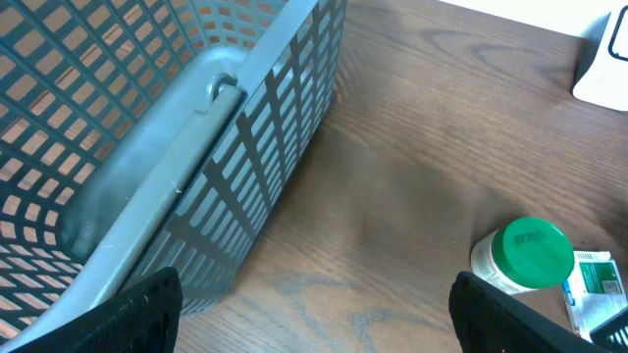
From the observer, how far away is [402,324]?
35.4cm

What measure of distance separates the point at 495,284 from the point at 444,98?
0.276 m

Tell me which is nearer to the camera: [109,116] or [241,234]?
[241,234]

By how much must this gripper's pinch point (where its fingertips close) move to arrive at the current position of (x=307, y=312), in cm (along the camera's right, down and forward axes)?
(-0.9, 12.1, 26.7)

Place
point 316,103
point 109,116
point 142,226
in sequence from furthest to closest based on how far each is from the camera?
point 109,116
point 316,103
point 142,226

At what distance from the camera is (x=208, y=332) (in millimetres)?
358

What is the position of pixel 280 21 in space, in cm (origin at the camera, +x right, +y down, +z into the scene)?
(-2.0, -8.8, 17.9)

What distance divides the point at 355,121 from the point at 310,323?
279 millimetres

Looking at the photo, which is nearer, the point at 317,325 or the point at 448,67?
the point at 317,325

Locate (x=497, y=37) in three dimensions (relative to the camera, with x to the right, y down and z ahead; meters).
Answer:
(0.302, -0.234, 0.529)

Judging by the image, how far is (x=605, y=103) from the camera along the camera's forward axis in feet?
1.489

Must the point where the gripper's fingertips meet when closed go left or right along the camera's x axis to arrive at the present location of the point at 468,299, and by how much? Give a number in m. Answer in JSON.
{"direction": "right", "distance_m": 0.042}

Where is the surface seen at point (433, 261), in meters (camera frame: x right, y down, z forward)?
(0.140, 0.101, 0.380)

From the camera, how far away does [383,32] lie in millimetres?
546

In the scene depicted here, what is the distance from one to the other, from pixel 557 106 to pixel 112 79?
23.88 inches

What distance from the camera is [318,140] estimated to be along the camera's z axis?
0.458m

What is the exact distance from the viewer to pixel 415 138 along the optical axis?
17.83 inches

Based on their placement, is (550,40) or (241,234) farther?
(550,40)

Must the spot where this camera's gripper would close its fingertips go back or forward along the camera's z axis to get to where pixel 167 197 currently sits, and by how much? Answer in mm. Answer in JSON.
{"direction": "forward", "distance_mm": 38}

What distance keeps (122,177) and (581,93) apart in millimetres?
657

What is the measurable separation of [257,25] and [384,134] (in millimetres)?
233

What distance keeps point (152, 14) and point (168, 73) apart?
0.281ft

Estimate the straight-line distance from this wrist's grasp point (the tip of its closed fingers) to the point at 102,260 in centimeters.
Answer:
8.5

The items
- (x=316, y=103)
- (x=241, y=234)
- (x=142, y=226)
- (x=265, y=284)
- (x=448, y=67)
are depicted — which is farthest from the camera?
(x=448, y=67)

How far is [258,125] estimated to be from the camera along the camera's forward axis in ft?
0.728

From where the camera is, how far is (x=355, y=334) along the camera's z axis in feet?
1.151

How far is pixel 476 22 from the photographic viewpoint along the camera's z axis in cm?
54.7
